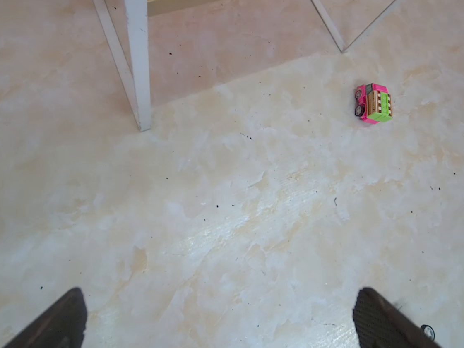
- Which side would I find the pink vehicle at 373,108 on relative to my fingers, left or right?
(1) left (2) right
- (2)
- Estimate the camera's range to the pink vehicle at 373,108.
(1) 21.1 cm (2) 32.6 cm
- (2)
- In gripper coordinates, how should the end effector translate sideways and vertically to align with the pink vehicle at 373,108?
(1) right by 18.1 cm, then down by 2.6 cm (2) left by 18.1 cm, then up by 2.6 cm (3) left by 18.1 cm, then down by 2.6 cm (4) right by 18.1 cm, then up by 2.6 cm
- (1)
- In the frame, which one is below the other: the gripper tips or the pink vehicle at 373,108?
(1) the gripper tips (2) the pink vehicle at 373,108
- (1)
